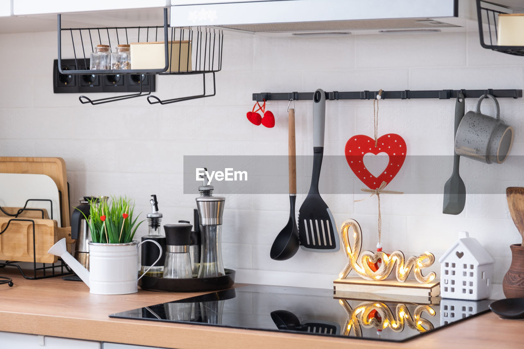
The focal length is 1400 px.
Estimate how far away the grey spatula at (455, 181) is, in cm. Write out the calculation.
Edges: (461, 92), (453, 215)
True size: about 24.9 cm
Size in the image = sqrt((461 - 453)^2 + (215 - 92)^2) = 123 px
Depth = focal length * true size / size in the image = 1400 * 24.9 / 123 = 283.4 cm
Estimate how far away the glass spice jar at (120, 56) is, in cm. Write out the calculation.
Edges: (120, 44), (120, 69)
True size: about 5.0 cm
Size in the image = 69 - 44 = 25 px
Depth = focal length * true size / size in the image = 1400 * 5.0 / 25 = 280.0 cm
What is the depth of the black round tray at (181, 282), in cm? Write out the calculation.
Edges: (140, 286), (235, 278)
True size: about 19.5 cm
Size in the image = sqrt((235 - 140)^2 + (286 - 278)^2) = 95 px
Depth = focal length * true size / size in the image = 1400 * 19.5 / 95 = 287.4 cm
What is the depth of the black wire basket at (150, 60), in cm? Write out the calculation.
Edges: (57, 55), (222, 55)
True size: about 35.8 cm
Size in the image = 222 - 57 = 165 px
Depth = focal length * true size / size in the image = 1400 * 35.8 / 165 = 303.8 cm
